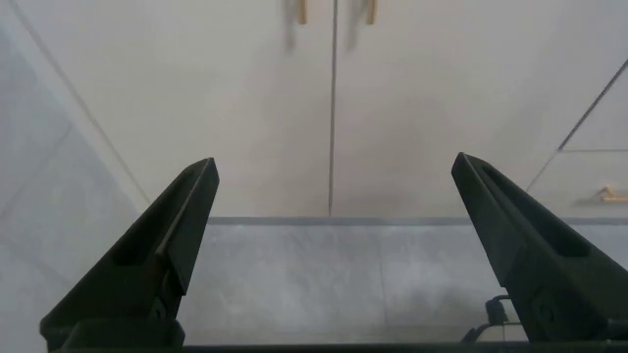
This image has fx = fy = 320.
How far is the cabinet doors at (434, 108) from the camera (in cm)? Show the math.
Physical size ~ 38.6 cm
Edges: (336, 108), (586, 108)
Size in the image = 586 - 336 = 250 px
Depth = focal length * physical size / size in the image = 320 * 38.6 / 250 = 49.4 cm
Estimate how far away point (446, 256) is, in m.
0.754
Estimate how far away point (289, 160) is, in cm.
57.1
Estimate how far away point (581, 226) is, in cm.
80.4
